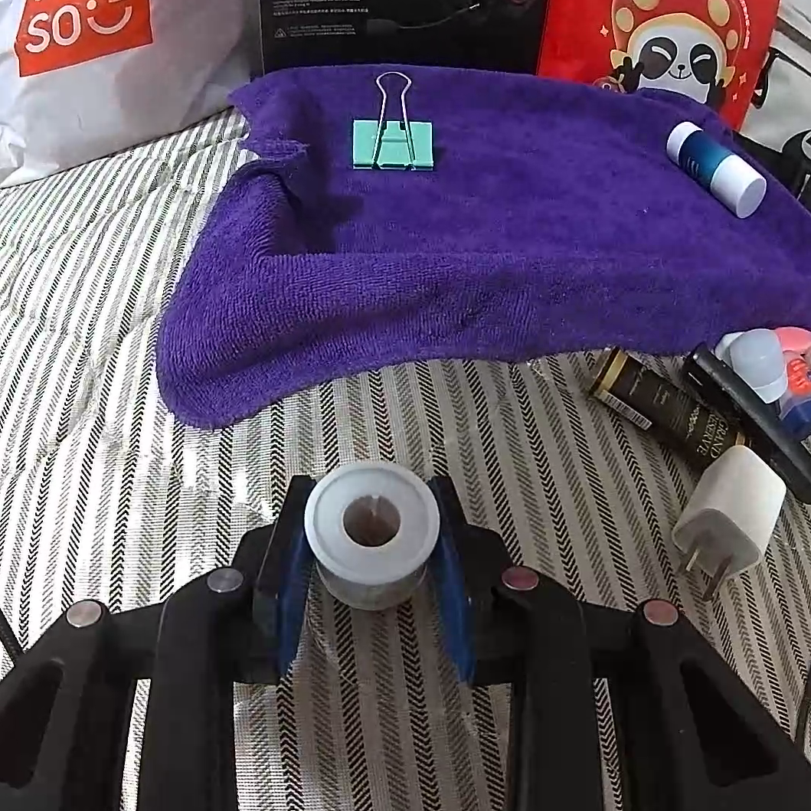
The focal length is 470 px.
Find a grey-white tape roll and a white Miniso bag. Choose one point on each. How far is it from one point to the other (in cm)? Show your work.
Grey-white tape roll: pixel (371, 515), depth ≈ 9.9 cm
White Miniso bag: pixel (39, 89), depth ≈ 19.0 cm
Difference across the image ≈ 28.0 cm
Depth difference = 19.0 - 9.9 = 9.1 cm
Straight-line distance = √(difference across the image² + depth difference²) = √(28.0² + 9.1²) = 29.4 cm
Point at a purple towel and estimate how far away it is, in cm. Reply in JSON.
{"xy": [554, 227], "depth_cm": 20.0}
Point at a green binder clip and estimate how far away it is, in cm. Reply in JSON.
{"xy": [400, 141], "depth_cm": 22.0}
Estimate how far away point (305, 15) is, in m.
0.25
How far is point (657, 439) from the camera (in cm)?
13.8
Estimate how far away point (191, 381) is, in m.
0.14
